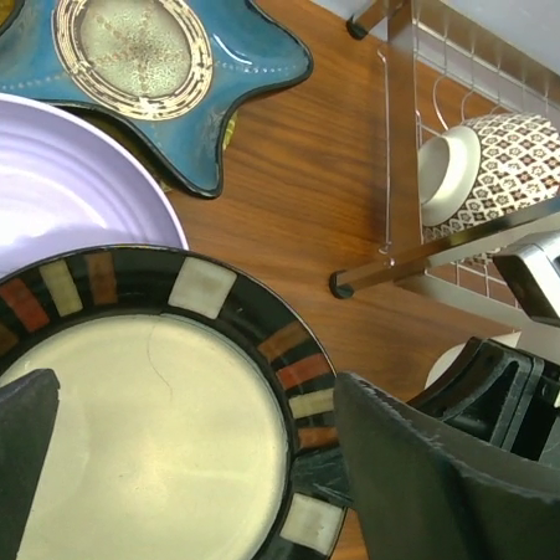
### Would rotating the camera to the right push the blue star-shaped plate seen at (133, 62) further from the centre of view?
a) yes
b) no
a

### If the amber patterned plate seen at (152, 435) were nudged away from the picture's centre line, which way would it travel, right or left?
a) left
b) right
a

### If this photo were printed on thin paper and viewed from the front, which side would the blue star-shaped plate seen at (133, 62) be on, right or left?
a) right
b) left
b

